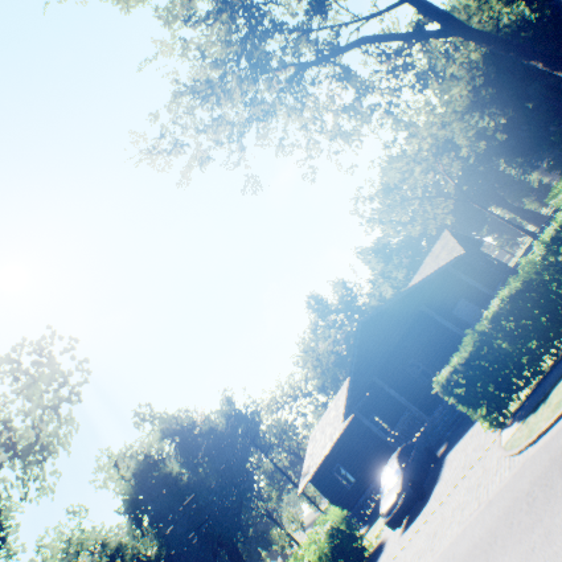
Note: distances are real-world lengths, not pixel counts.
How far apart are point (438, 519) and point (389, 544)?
597 cm

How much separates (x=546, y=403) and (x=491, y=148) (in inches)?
2098

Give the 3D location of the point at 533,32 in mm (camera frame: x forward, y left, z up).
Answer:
(43840, -26102, 26135)

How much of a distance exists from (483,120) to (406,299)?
36793 mm

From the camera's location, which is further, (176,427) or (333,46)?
(176,427)

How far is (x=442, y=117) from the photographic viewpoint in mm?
46831

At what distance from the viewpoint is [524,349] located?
1374cm

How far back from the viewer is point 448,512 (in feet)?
44.4

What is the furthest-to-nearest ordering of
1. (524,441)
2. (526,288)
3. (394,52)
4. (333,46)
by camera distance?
(333,46)
(394,52)
(526,288)
(524,441)

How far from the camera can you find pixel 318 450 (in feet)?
112

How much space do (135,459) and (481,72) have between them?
76.3 metres

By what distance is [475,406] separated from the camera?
14.2 meters

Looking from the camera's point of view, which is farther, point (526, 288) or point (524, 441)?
point (526, 288)

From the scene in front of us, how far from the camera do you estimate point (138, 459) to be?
2929 inches

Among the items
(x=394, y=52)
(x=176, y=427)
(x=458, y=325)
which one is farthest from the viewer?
(x=176, y=427)

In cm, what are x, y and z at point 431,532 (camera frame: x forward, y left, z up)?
(1382, -435, -727)

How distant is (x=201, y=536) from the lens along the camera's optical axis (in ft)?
229

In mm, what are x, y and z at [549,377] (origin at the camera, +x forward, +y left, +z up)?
(12872, -7402, -2564)

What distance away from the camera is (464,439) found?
61.6 feet

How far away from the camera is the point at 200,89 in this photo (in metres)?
16.9

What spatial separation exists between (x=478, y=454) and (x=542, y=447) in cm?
543

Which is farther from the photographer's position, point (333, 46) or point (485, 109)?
point (485, 109)

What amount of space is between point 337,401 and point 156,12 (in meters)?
30.6
